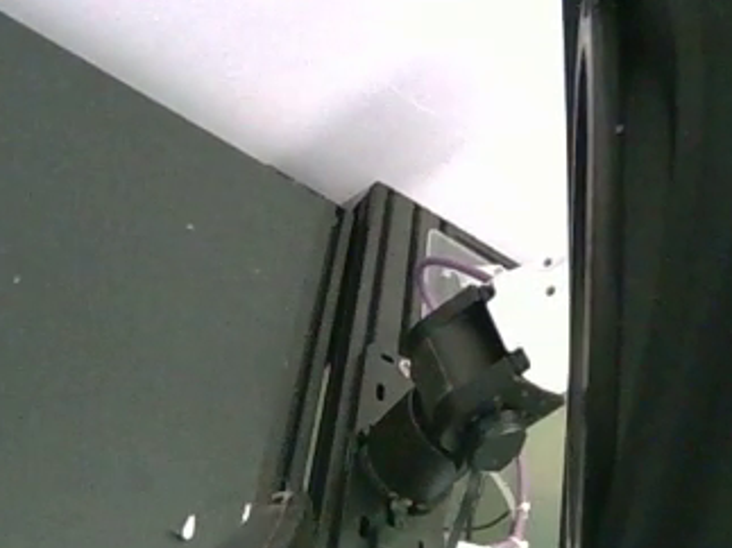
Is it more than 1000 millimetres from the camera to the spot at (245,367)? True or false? false
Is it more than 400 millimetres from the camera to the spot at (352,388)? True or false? true
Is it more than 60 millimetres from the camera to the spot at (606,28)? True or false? true
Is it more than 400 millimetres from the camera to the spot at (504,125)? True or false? true
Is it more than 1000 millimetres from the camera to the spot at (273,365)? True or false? false
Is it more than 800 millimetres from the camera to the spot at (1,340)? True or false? false
